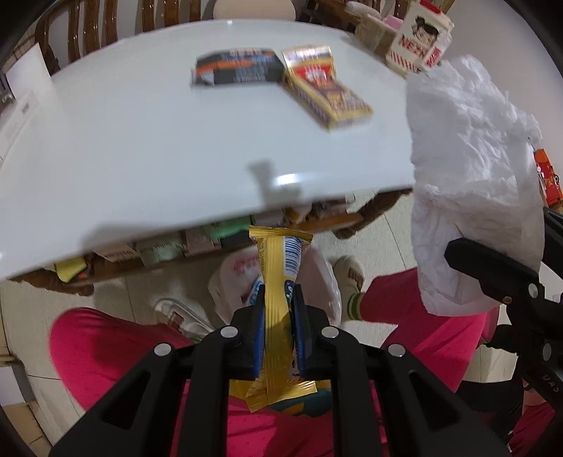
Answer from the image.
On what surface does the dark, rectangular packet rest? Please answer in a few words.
On the white tabletop
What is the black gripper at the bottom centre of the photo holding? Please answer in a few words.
A shiny gold wrapper
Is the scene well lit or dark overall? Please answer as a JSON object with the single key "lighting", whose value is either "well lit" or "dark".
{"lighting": "well lit"}
Compute the depth difference, the spot at (312,52) minus the yellow snack wrapper seen at (281,267). (Unit: inches) Tell me briefly.
That's about 2.3 in.
How far is the white plastic bag seen at (239,277) from me, looking through this camera? (Unit: inches) Tell me briefly.
It's roughly 19.9 in from the lens.
